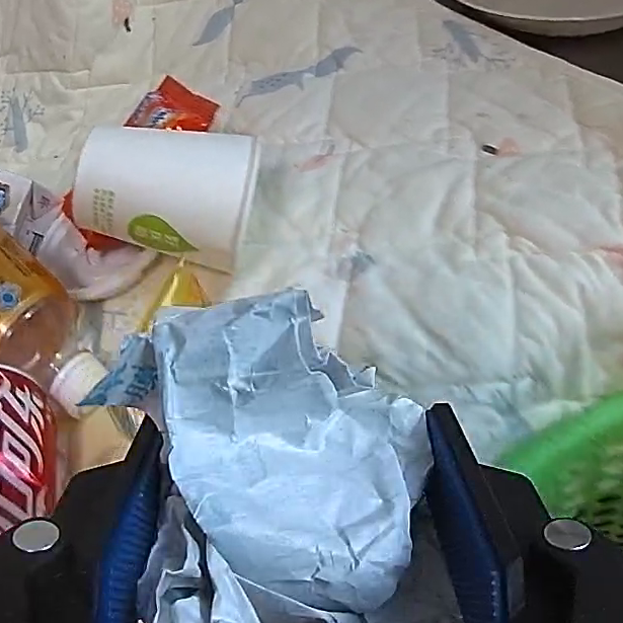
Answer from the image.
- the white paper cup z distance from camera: 27.6 cm
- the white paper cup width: 5.7 cm
